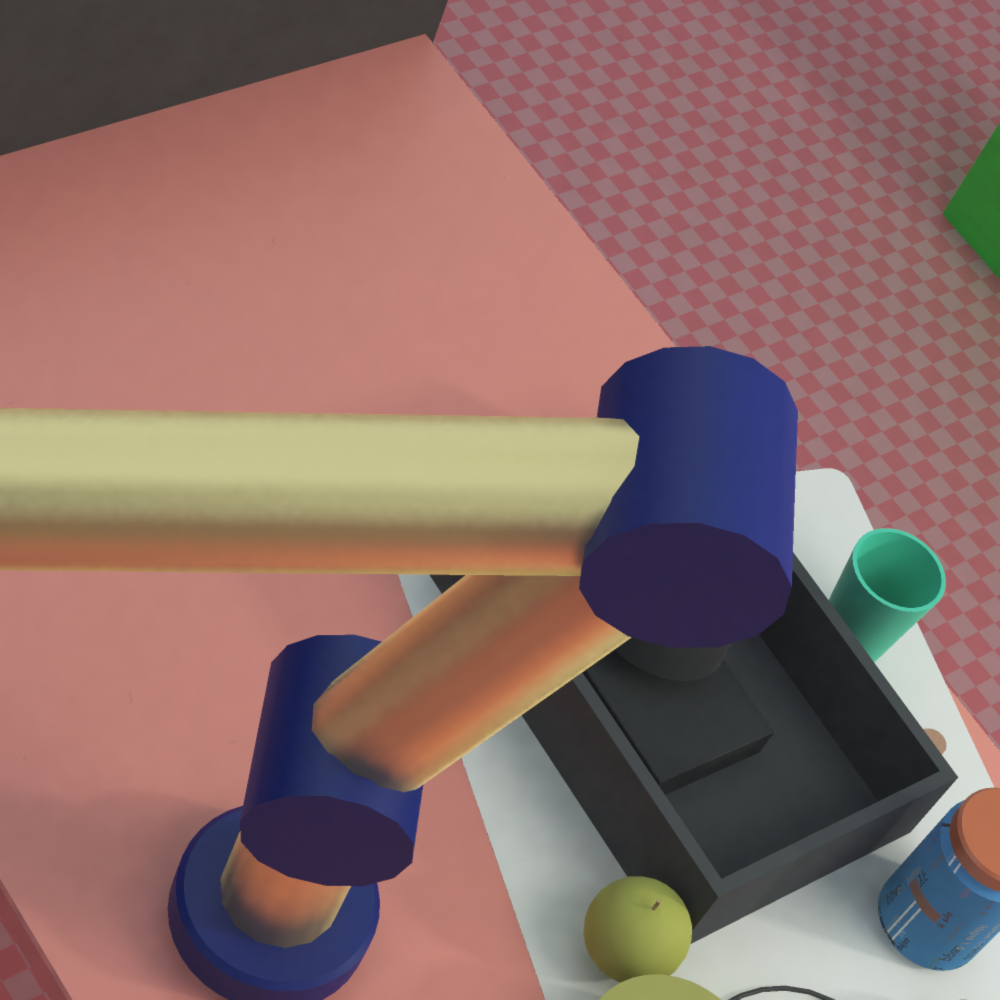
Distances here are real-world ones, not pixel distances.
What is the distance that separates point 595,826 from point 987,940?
253 millimetres

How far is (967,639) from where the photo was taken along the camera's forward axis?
2649 mm

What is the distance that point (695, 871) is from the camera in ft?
4.744

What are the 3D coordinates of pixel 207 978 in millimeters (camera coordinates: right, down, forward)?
(-167, 273, 1381)

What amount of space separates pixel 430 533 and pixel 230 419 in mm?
99

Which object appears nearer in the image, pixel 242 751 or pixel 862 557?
pixel 242 751

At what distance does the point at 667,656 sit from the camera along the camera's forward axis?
1.529 meters

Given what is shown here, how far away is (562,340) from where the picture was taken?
1763 mm

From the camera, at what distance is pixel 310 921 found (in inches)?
53.58

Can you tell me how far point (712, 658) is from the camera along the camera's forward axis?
5.059 ft

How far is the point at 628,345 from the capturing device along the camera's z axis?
1.778 metres

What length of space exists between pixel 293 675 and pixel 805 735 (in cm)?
46.6

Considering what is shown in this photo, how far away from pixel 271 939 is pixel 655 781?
0.839ft

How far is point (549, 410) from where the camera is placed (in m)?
1.720

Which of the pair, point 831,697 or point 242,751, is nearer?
point 242,751

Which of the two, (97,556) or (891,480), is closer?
(97,556)

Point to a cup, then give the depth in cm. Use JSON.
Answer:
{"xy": [891, 579], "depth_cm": 164.3}

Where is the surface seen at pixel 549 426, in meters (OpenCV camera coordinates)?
(0.022, -0.032, 1.053)
